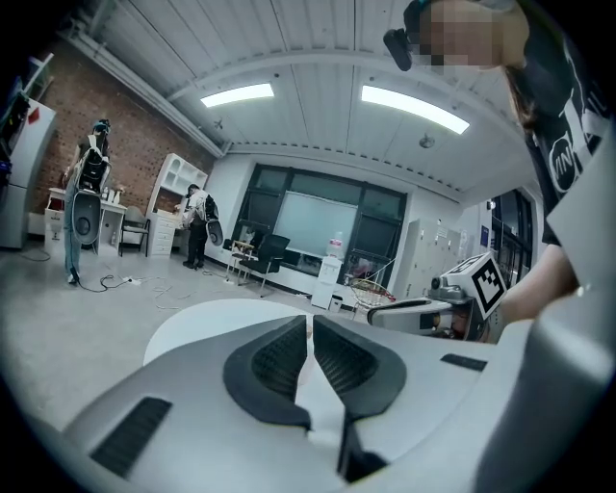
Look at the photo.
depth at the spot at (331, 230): 293.3 centimeters
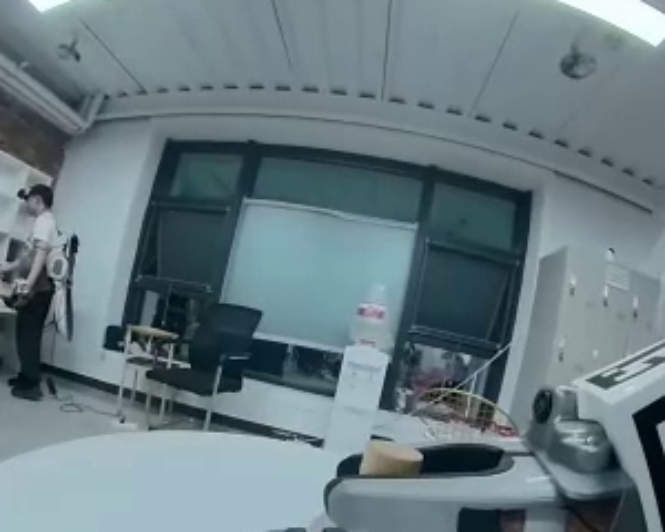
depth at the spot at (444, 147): 281.9 centimeters
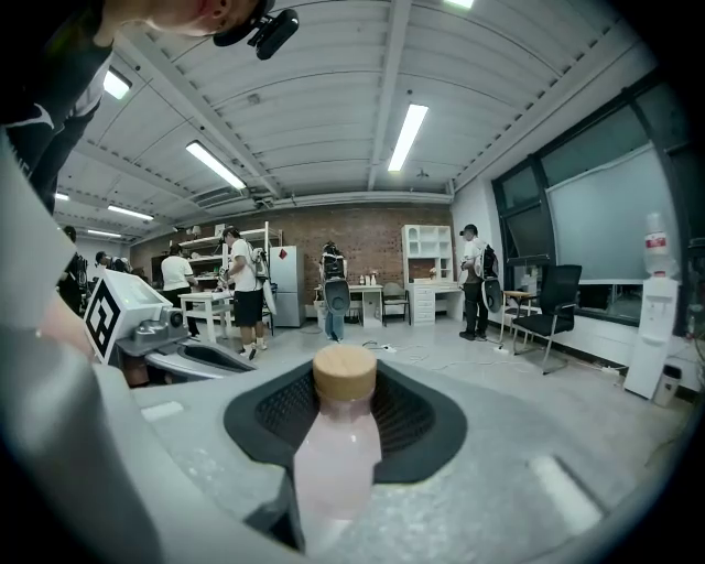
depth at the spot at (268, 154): 206.9 centimeters
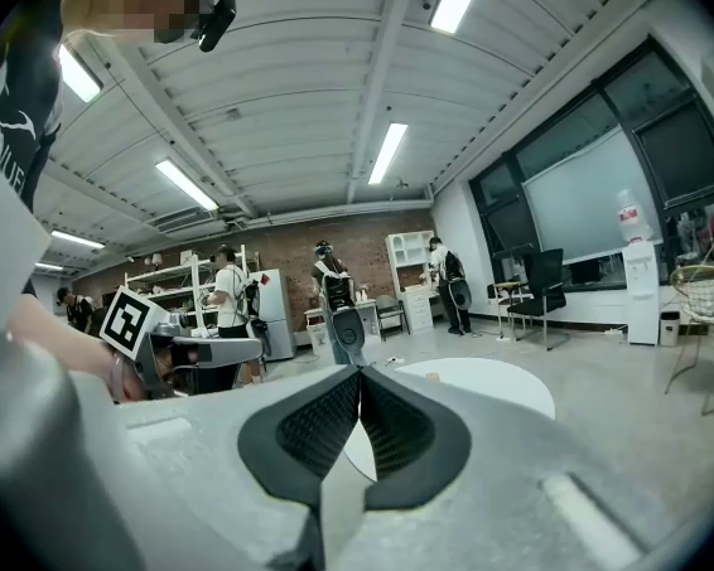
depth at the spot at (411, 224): 390.4 centimeters
